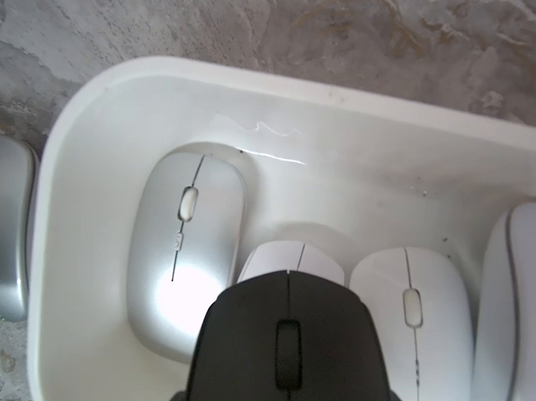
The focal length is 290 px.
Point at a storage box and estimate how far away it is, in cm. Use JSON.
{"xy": [37, 271], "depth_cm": 11.7}
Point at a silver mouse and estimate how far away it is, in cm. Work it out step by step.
Location: (187, 248)
Opposite edges: (163, 355), (204, 155)
Span in pixels = √((204 - 163)² + (355 - 155)²) = 204 px
Real span ≈ 10.9 cm
Depth = focal length · real span / span in pixels = 290 · 10.9 / 204 = 15.5 cm
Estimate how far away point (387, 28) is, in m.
0.14
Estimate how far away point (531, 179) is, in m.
0.10
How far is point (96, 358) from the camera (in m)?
0.15
